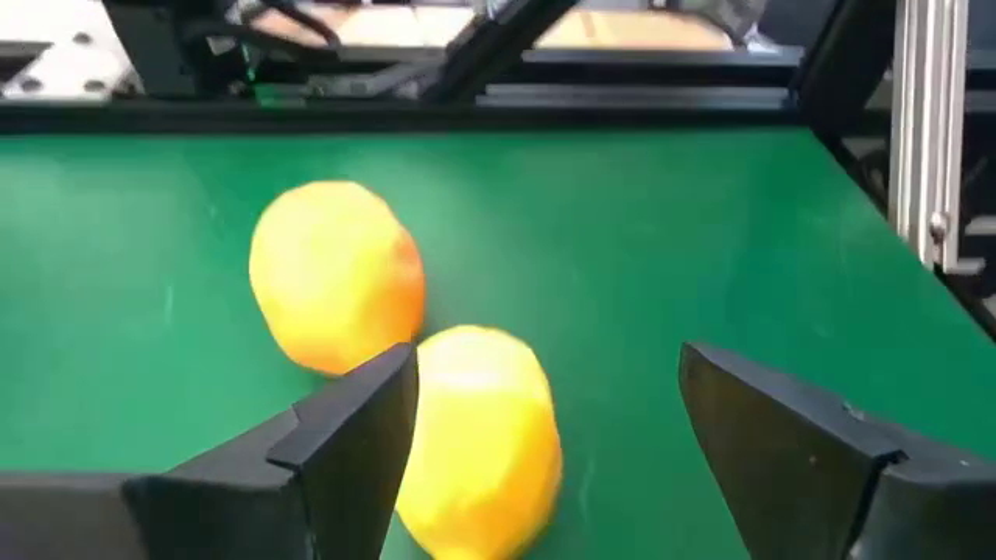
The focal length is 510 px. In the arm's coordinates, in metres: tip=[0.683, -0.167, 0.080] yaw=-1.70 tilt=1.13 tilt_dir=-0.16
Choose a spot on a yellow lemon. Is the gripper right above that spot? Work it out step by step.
Yellow lemon: pixel (484, 444)
Going straight down, the gripper lands at: (537, 425)
Offset right in the picture: about -0.013 m
Offset up in the picture: about -0.006 m
Picture right, in the arm's axes = (cos(yaw), sin(yaw)) = (cos(-1.70), sin(-1.70)) = (-0.129, -0.992)
Picture up, in the arm's axes = (-sin(yaw), cos(yaw)) = (0.992, -0.129)
Move = offset right * picture right + offset up * picture up = -0.013 * (-0.129, -0.992) + (-0.006) * (0.992, -0.129) = (-0.004, 0.014) m
New position = tip + move = (0.683, -0.167) + (-0.004, 0.014) = (0.679, -0.153) m
Length of the move = sqrt((-0.004)^2 + 0.014^2) = 0.015 m
Lined up (within 0.02 m)? 0.015 < 0.02, so yes
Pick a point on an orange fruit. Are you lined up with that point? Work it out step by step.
Orange fruit: pixel (335, 296)
Going straight down, the gripper lands at: (537, 425)
Offset right in the picture: about -0.059 m
Offset up in the picture: about 0.040 m
Picture right, in the arm's axes = (cos(yaw), sin(yaw)) = (cos(-1.70), sin(-1.70)) = (-0.129, -0.992)
Picture up, in the arm's axes = (-sin(yaw), cos(yaw)) = (0.992, -0.129)
Move = offset right * picture right + offset up * picture up = -0.059 * (-0.129, -0.992) + 0.040 * (0.992, -0.129) = (0.047, 0.053) m
New position = tip + move = (0.683, -0.167) + (0.047, 0.053) = (0.730, -0.114) m
Length of the move = sqrt(0.047^2 + 0.053^2) = 0.071 m
Lined up (within 0.02 m)? 0.071 >= 0.02, so no
